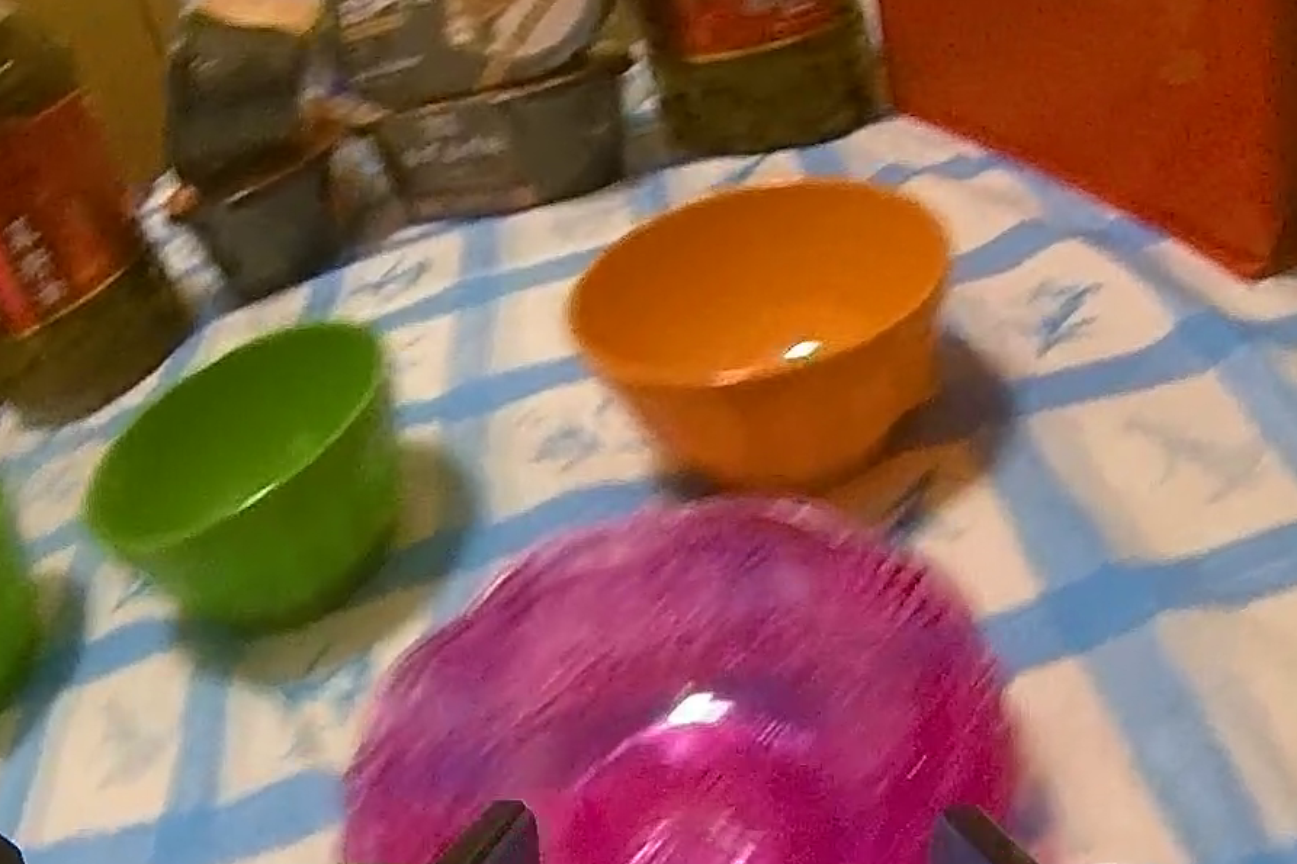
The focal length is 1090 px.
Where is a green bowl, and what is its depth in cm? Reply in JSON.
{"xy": [272, 540], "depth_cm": 39.0}
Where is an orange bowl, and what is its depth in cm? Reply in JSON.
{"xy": [764, 324], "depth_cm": 47.1}
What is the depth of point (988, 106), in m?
0.60
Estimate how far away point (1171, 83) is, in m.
0.46
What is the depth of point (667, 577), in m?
0.35
